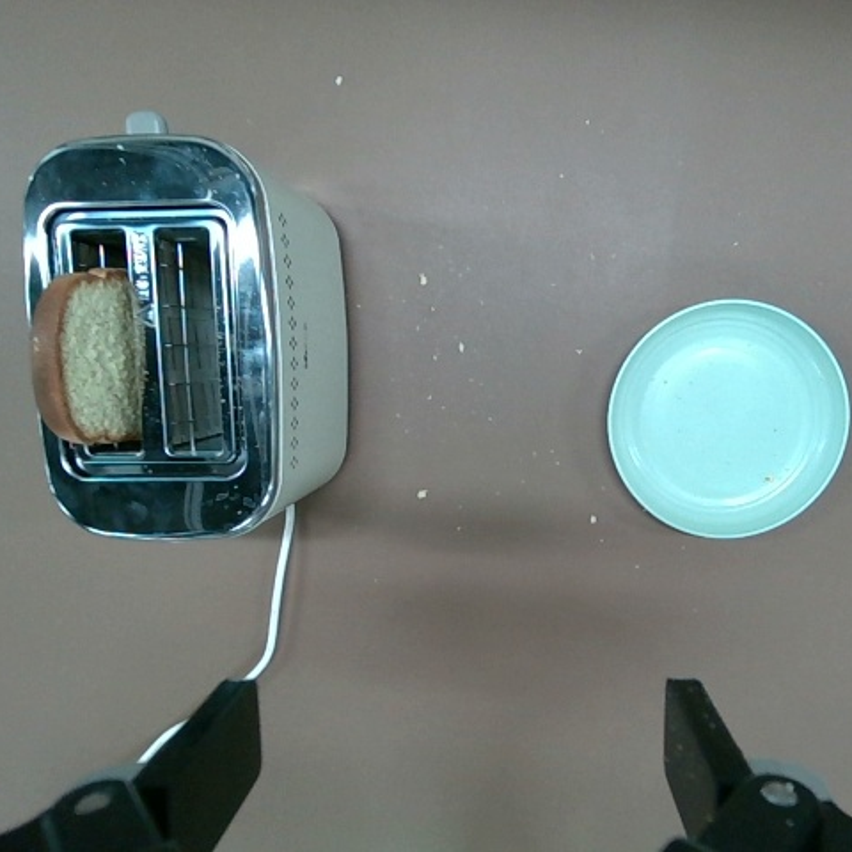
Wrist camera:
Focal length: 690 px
Which way, right or left, should the toaster be pushed, as seen from the camera, to bring it to the middle of the picture? Answer: Right
Would an arrow drawn from the gripper pointing away from the toaster aim to the right or left? Answer: Right
